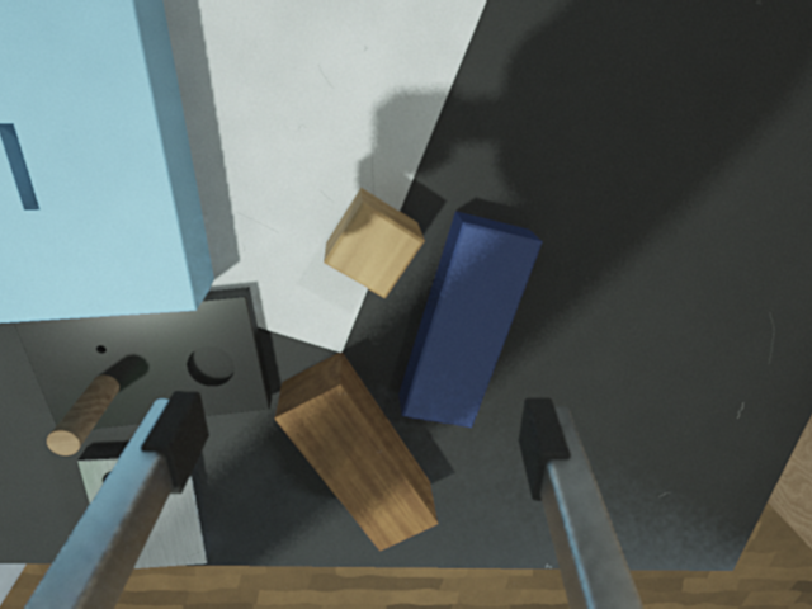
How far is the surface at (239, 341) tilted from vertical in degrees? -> 90
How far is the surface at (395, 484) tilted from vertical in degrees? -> 90
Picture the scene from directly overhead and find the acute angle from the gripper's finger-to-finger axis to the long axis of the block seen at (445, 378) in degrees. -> 76
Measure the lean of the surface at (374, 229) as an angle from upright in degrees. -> 90
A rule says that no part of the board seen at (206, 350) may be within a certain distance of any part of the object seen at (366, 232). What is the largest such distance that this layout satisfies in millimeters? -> 38
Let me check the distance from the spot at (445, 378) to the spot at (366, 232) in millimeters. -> 79
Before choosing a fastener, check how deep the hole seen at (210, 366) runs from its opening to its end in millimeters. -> 5
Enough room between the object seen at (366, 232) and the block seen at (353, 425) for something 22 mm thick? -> yes
